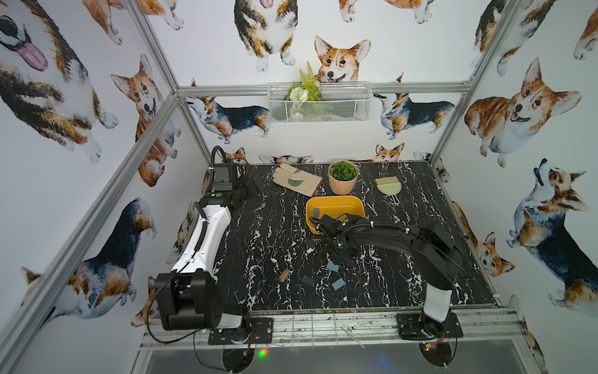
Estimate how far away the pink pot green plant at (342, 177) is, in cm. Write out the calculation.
Edges: (328, 177), (357, 177)
Actual size ≈ 12.8 cm
Apparent size = 357 - 328 = 29 px
Focal length ≈ 230 px
Distance from the camera = focal length * actual size / apparent size = 230 * 12.8 / 29 = 101.5 cm
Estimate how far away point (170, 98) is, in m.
0.905
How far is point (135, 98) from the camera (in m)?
0.738
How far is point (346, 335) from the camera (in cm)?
74.3
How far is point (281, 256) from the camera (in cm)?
91.6
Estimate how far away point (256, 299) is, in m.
0.821
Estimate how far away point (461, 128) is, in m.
1.037
